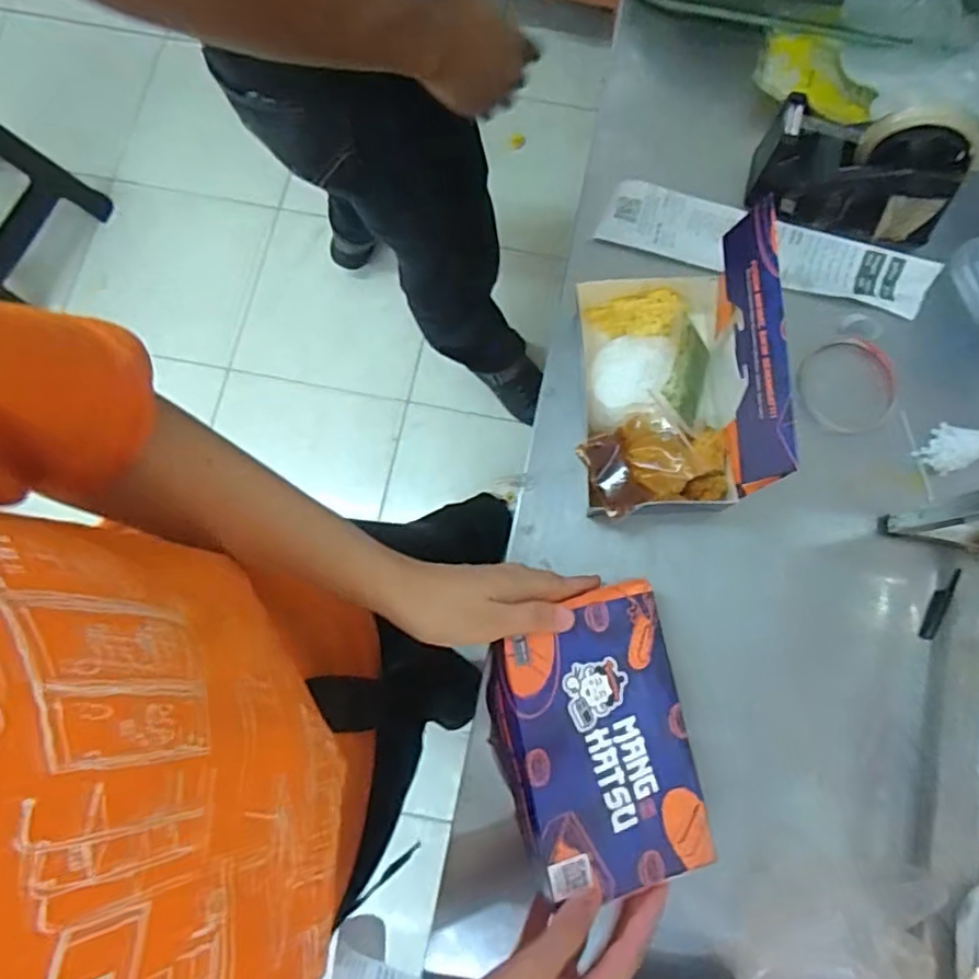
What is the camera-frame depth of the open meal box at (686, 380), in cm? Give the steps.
Opposite edges: (741, 215), (739, 500)
Actual size across the view ~ 20.1 cm
Apparent size = sqrt((741 - 739)**2 + (500 - 215)**2) = 285 px
Focal length ~ 650 px
Depth = focal length * actual size / apparent size = 650 * 20.1 / 285 = 45.8 cm
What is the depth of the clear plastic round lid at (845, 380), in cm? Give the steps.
Opposite edges: (796, 387), (895, 387)
Actual size across the view ~ 8.3 cm
Apparent size = 895 - 796 = 99 px
Depth = focal length * actual size / apparent size = 650 * 8.3 / 99 = 54.5 cm
